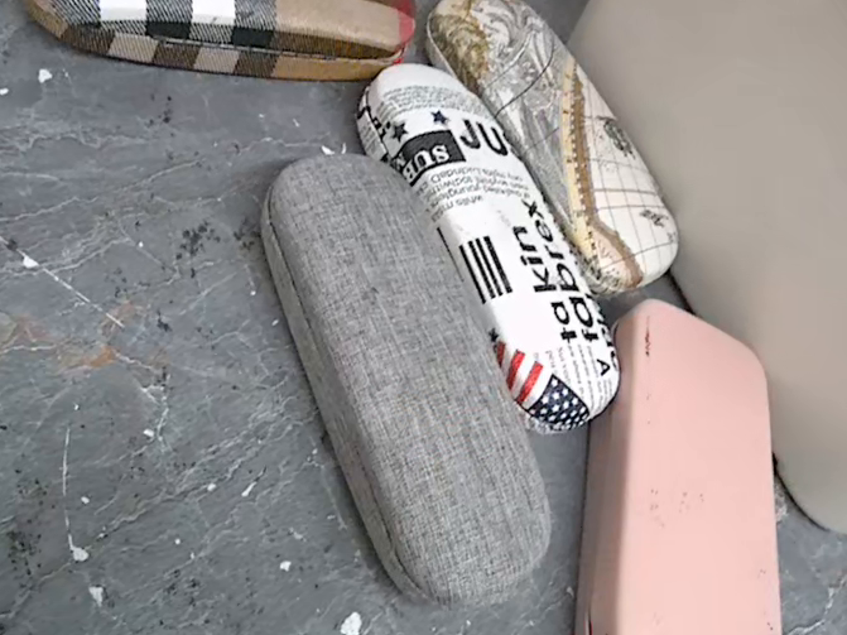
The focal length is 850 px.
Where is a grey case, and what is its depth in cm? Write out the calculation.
Position in the image: (417, 413)
Edges: (313, 158), (496, 596)
Size in pixels = √((496 - 313)² + (596 - 158)²) = 475 px
True size ≈ 15.8 cm
Distance = focal length · true size / size in pixels = 850 · 15.8 / 475 = 28.3 cm
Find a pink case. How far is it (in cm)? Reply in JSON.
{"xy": [677, 634], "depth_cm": 28.1}
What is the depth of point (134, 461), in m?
0.27
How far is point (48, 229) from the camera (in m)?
0.29
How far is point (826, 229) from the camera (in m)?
0.33
